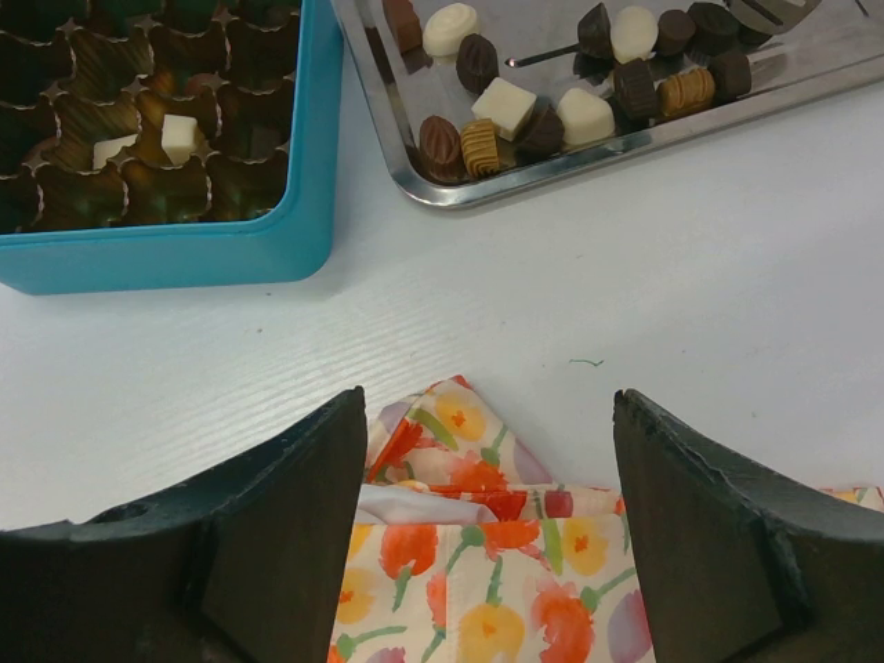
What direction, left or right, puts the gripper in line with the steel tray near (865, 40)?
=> Right
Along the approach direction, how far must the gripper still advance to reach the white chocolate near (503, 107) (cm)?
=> Approximately 22.6 centimeters
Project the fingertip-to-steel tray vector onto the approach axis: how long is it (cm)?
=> Approximately 28.5 centimeters
